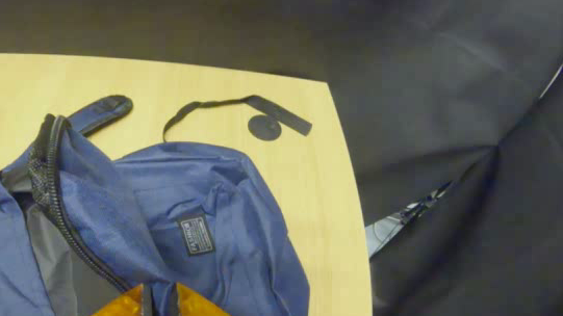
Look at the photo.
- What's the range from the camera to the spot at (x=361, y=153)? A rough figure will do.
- That's 78 cm.
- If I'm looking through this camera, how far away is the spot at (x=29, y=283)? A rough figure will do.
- The depth is 25 cm.
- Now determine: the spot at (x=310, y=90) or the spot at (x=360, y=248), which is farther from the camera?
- I think the spot at (x=310, y=90).
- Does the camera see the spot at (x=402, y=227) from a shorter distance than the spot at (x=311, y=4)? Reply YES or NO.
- NO
